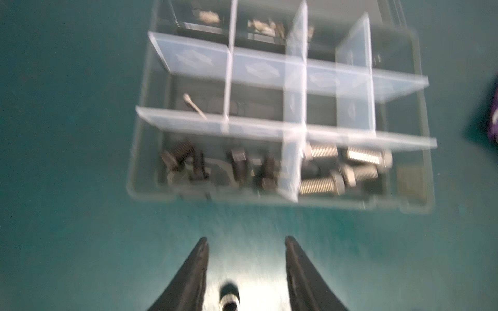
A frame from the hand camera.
1. To aim at the small black cylinder near (229, 297), where should the TCP go, across and up or down? Answer in a sentence.
The planar move that aligns the end effector with the small black cylinder near (229, 297) is 15 millimeters to the left and 114 millimeters down.
2. How far in front of the end effector tip, along its axis, is the small black cylinder near (229, 297)? Answer in a sentence.
The fingertips would draw level with the small black cylinder near (229, 297) after a forward move of 34 millimeters.
